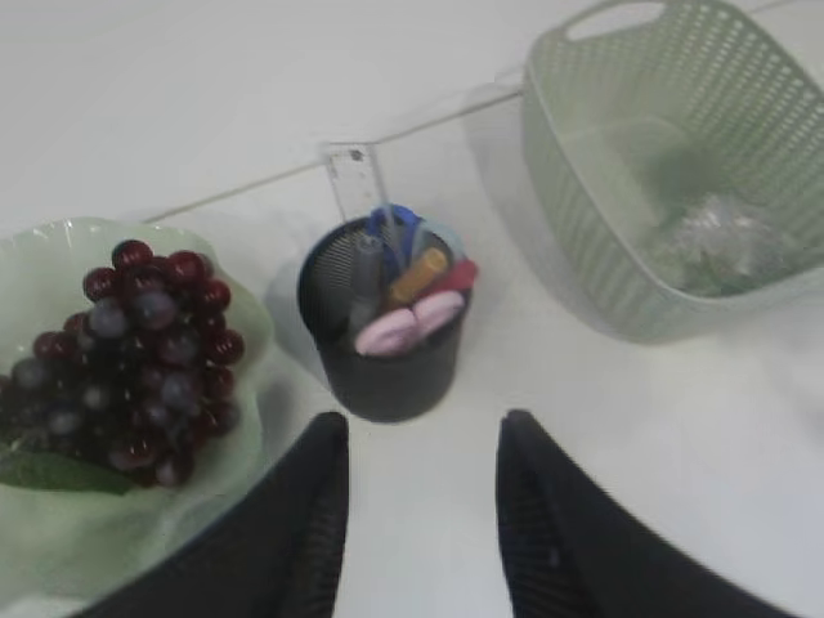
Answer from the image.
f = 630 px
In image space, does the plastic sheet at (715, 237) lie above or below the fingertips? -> above
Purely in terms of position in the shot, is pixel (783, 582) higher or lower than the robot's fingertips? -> lower
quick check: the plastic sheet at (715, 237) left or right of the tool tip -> right
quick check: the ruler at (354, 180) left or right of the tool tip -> left
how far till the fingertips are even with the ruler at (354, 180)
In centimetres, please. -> 35.2 cm
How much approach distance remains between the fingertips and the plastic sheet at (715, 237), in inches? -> 10.8 in
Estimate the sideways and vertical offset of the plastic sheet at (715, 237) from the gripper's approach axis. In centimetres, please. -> right: 18.0 cm, down: 3.9 cm
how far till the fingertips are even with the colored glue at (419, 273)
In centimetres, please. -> 16.7 cm
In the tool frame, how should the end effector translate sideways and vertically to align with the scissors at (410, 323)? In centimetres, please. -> left: 0.4 cm, down: 3.8 cm
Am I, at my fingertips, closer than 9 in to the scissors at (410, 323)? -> yep
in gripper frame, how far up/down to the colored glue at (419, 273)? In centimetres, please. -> down: 2.4 cm
